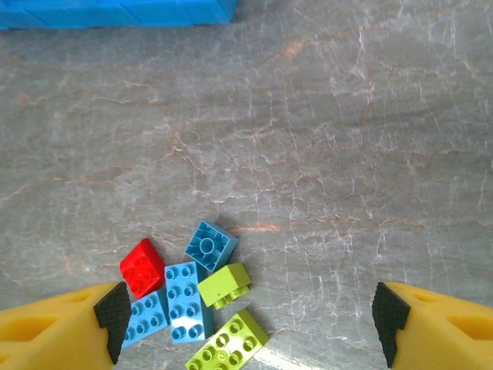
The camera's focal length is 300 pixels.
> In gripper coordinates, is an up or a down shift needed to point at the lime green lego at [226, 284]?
down
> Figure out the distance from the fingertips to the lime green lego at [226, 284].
5.8 in
